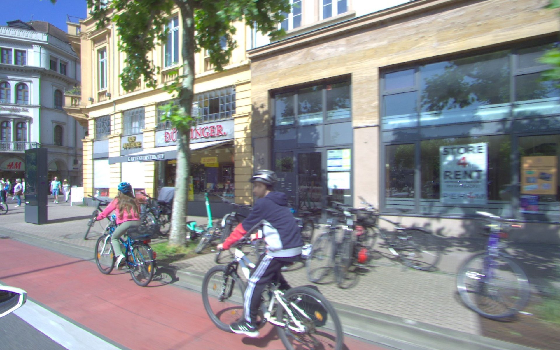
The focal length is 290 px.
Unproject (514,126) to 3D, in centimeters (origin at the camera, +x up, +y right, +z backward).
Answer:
(123, 557, -682)

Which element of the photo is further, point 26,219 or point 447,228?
point 26,219

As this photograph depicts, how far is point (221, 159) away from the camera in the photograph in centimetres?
1740

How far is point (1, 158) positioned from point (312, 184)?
111 ft

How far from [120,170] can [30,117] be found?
24085 millimetres

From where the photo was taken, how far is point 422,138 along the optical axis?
25.8 ft

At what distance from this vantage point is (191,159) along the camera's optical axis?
21.3 ft

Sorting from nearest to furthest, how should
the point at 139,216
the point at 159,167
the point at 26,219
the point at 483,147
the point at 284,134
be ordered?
the point at 139,216 → the point at 483,147 → the point at 284,134 → the point at 26,219 → the point at 159,167

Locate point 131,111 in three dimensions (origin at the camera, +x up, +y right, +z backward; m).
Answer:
(3.64, -8.20, -15.84)

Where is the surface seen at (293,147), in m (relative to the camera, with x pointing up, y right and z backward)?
(1.11, 0.44, -9.97)

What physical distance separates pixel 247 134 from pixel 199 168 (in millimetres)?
5681

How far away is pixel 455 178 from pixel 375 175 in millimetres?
1998

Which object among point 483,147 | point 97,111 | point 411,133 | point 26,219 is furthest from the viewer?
point 97,111

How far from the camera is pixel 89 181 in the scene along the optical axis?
56.4 feet

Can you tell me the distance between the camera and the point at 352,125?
8878mm

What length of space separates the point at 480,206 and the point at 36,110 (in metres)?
39.5

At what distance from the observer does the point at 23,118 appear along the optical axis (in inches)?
1193

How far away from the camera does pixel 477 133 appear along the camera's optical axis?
7.21m

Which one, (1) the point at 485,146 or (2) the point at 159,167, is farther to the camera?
(2) the point at 159,167

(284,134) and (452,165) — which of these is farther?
(284,134)

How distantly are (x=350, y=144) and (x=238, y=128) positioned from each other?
4.50m

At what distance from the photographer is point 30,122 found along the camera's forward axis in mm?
30408

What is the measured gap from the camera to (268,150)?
1029cm
